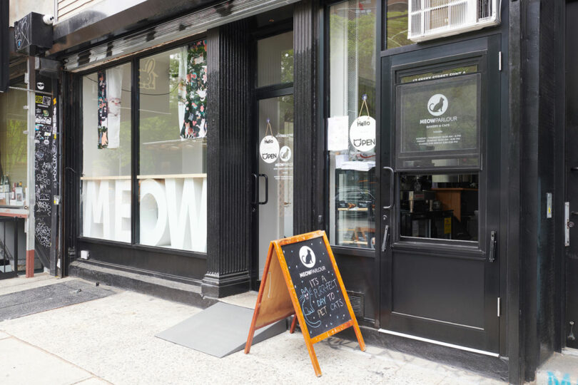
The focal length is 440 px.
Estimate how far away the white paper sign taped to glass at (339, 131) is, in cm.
444.5
